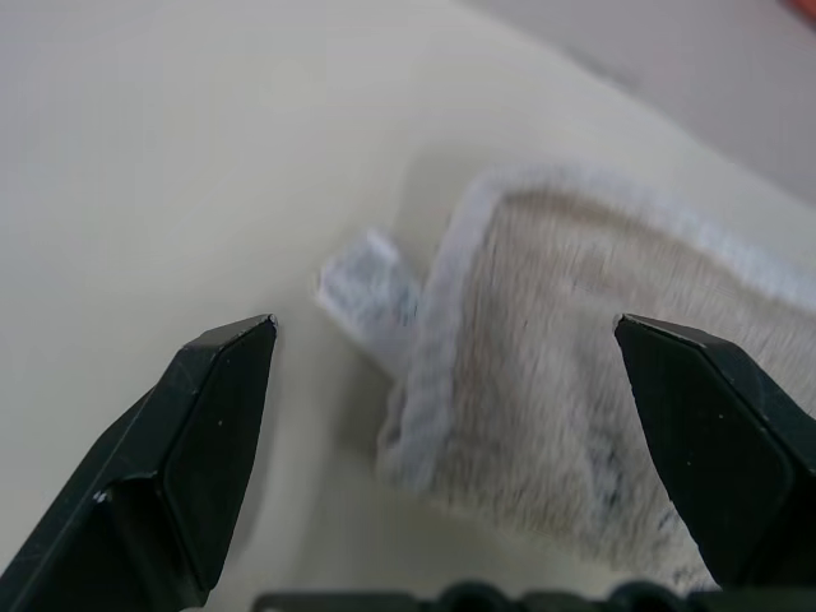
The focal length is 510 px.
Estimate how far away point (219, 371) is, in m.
0.073
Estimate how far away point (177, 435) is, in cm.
6.3
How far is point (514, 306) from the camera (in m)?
0.122
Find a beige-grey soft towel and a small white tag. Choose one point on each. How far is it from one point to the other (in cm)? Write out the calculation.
Beige-grey soft towel: at (511, 426), depth ≈ 10.8 cm
Small white tag: at (370, 290), depth ≈ 12.1 cm
Offset in the image plane ≈ 4.3 cm
Depth offset = 12.1 - 10.8 = 1.3 cm
Distance = √(offset in the image plane² + depth offset²) = √(4.3² + 1.3²) = 4.5 cm
